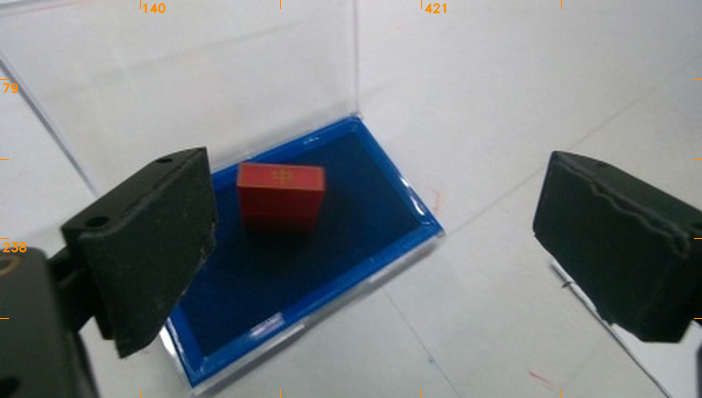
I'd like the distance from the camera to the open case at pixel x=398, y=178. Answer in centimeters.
approx. 19.5 cm

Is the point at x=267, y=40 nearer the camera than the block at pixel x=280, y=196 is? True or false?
false

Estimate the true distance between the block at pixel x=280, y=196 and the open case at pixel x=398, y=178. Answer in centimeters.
approx. 7.6 cm

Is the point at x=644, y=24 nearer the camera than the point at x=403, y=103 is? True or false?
false

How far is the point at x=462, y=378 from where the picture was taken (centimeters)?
approx. 16.9 cm

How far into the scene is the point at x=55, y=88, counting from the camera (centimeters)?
approx. 19.9 cm

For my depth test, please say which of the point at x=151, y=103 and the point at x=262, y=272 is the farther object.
the point at x=151, y=103

